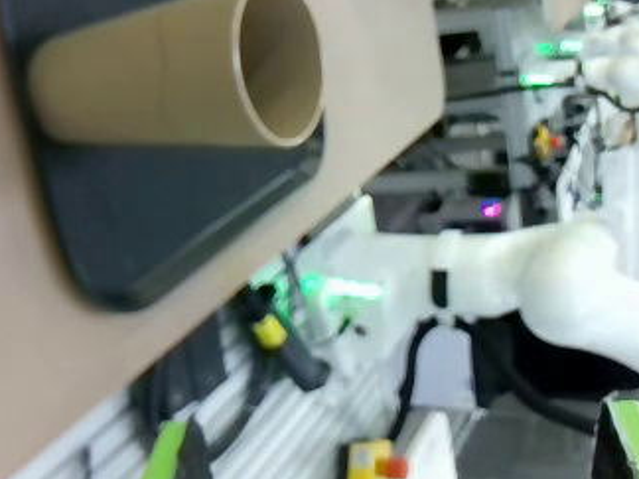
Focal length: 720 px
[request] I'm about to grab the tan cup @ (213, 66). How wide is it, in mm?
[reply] 72
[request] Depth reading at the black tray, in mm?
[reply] 480
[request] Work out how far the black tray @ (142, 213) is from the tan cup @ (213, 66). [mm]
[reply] 198
